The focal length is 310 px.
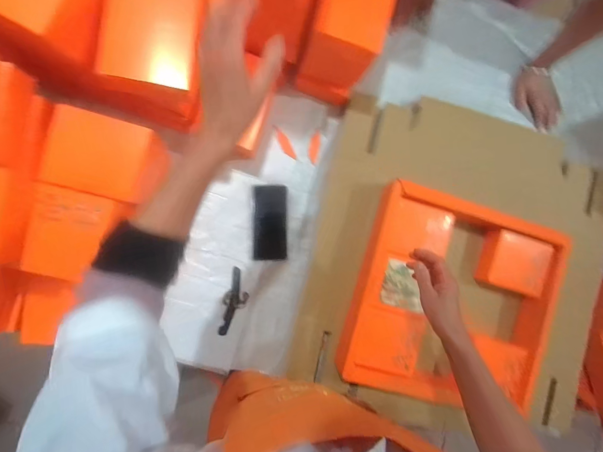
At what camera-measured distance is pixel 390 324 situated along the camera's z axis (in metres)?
0.64

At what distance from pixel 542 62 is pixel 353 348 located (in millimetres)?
784

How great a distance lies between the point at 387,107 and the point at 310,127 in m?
0.17

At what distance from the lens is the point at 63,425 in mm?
193

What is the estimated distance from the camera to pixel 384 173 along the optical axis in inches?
26.02

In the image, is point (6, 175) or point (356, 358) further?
point (356, 358)

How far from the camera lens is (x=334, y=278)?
2.152 feet

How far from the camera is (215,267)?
0.67 meters

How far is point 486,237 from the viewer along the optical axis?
683 millimetres

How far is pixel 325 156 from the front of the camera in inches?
27.20

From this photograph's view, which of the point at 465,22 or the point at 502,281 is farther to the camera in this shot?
the point at 465,22

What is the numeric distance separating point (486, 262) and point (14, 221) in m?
0.86

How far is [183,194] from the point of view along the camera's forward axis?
0.30 meters

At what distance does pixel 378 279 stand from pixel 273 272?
0.22m

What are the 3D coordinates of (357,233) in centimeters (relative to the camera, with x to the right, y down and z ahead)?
(11.9, 1.6, 66.1)

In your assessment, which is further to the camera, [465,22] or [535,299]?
[465,22]

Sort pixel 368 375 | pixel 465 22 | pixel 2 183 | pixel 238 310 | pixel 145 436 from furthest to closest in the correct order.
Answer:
pixel 465 22, pixel 238 310, pixel 368 375, pixel 2 183, pixel 145 436

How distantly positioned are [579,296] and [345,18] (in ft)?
3.12

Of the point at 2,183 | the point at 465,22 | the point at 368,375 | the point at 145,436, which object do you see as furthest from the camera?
the point at 465,22

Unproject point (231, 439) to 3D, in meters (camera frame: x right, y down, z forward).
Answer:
(-0.059, 0.180, 0.261)

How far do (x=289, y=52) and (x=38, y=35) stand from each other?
36.3 centimetres

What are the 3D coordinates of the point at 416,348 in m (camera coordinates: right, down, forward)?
(0.240, 0.255, 0.647)

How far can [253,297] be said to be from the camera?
2.191ft
